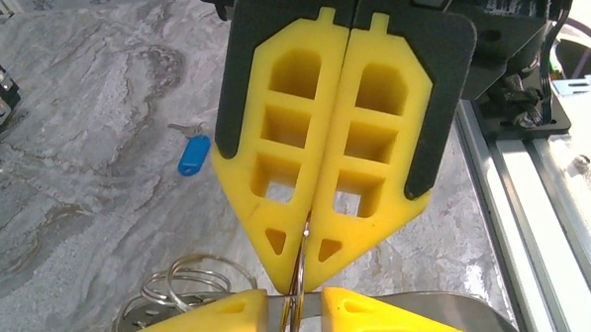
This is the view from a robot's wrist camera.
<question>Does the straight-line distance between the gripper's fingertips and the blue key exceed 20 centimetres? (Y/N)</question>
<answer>Y</answer>
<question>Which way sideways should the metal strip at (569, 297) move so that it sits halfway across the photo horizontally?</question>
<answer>left</answer>
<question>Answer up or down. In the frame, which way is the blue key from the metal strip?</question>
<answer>up</answer>
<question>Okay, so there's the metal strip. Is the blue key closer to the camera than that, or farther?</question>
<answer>farther</answer>
